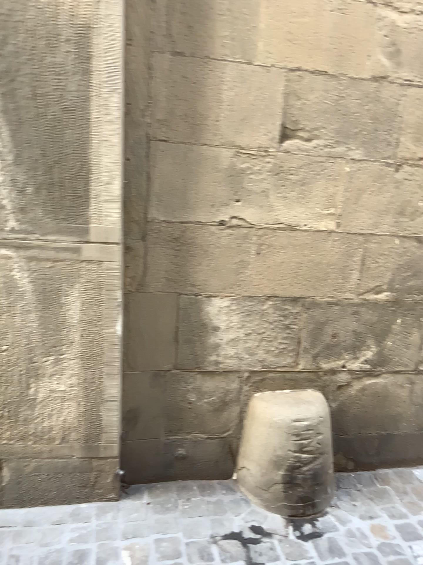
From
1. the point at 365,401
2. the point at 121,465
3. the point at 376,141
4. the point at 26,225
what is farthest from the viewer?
the point at 365,401

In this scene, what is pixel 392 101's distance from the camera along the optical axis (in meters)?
1.91

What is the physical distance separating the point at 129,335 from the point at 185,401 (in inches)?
15.7

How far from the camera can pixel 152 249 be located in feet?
6.20

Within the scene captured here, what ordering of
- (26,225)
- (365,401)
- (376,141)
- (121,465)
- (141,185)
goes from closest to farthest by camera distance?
(26,225) → (141,185) → (376,141) → (121,465) → (365,401)

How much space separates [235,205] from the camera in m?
1.90

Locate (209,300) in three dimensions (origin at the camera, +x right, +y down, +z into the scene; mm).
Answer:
(-13, 82, 1983)

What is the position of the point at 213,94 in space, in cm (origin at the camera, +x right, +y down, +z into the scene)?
(0, -70, 177)

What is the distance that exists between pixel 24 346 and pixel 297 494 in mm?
1284

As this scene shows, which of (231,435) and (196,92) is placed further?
(231,435)

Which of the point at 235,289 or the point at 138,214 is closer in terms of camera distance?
the point at 138,214

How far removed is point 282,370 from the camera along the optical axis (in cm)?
213

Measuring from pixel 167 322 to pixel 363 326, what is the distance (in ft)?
2.95

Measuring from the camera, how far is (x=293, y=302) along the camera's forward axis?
206 cm

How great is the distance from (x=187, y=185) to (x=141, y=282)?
43 centimetres

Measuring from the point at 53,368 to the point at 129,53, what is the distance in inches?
47.7

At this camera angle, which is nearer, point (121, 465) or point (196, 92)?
point (196, 92)

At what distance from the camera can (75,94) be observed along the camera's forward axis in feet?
5.21

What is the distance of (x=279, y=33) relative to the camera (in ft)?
5.80

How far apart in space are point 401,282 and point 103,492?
1597 mm

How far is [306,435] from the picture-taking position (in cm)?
199

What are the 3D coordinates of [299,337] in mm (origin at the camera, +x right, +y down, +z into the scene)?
(391, 254, 2104)

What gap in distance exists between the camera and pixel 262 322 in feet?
6.74
